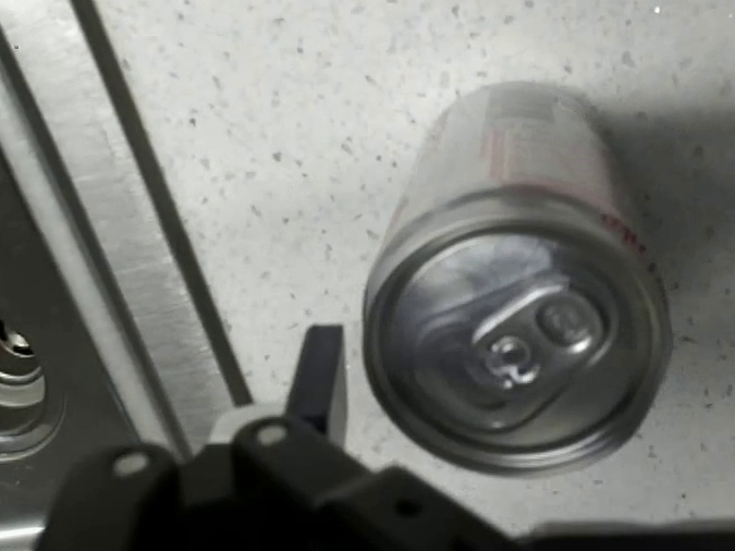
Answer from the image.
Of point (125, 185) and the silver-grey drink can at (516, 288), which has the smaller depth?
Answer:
The silver-grey drink can at (516, 288)
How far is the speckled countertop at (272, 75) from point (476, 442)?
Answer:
0.132 m
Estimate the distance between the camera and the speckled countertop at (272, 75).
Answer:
0.232 m
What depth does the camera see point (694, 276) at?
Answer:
0.237 m
